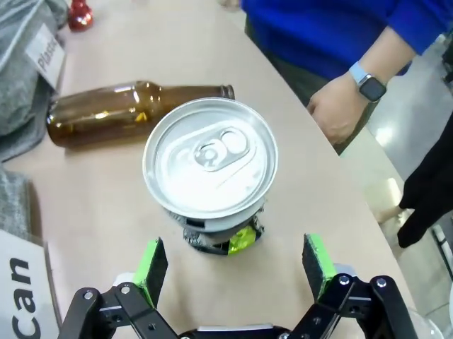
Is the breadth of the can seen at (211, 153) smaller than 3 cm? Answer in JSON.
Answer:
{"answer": false}
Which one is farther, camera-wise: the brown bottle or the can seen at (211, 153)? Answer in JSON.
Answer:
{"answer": "brown bottle"}
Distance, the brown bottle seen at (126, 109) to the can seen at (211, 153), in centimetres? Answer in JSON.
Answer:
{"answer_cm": 15.8}
